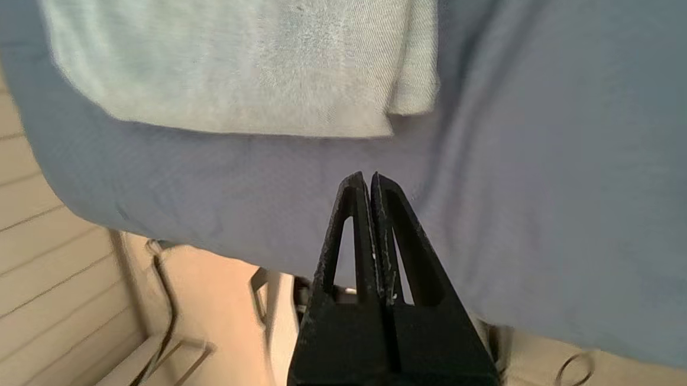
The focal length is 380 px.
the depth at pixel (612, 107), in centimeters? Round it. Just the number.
19
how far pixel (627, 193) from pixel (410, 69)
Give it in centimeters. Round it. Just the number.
14
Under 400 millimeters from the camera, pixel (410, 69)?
Yes
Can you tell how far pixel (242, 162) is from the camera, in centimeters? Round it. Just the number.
35
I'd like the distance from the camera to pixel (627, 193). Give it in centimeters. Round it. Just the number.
21
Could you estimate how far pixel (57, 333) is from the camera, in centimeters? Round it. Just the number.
144
